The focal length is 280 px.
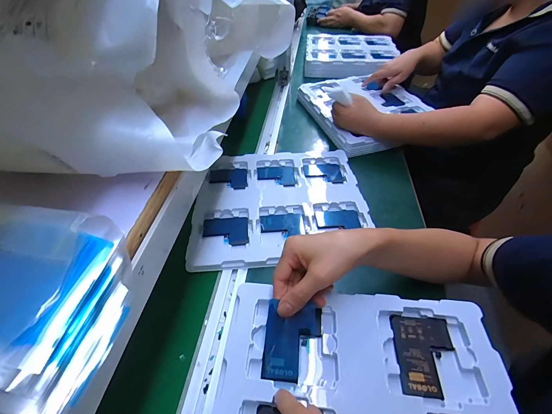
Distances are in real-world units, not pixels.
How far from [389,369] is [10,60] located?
1.250 ft

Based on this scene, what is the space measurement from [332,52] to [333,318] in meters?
0.896

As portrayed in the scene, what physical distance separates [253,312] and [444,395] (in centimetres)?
20.7

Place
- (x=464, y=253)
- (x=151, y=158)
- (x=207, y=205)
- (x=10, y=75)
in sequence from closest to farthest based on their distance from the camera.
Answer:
1. (x=10, y=75)
2. (x=151, y=158)
3. (x=464, y=253)
4. (x=207, y=205)

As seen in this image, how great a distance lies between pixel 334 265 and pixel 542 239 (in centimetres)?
25.5

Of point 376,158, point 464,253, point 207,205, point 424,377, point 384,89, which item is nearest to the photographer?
point 424,377

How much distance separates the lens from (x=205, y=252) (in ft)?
1.490

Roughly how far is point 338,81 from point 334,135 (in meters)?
0.262

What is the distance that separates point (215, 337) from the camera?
1.242ft

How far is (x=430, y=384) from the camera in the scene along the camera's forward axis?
0.903 ft

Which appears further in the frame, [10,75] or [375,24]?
[375,24]

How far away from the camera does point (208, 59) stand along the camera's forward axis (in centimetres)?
25.4

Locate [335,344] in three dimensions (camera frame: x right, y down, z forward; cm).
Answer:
(6.3, 14.7, 29.9)

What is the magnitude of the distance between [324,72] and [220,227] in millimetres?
671

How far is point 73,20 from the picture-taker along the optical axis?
0.518ft

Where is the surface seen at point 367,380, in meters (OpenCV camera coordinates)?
(0.090, 0.172, 0.277)

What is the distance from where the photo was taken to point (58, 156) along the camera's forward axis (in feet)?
0.653

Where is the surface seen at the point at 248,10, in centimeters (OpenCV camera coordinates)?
(-3.6, -25.6, 36.6)

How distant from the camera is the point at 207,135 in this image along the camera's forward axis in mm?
266

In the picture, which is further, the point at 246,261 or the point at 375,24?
the point at 375,24

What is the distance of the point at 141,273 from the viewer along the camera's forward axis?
21.5cm

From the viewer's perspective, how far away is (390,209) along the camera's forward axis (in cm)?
53.1

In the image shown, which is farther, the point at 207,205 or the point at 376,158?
the point at 376,158
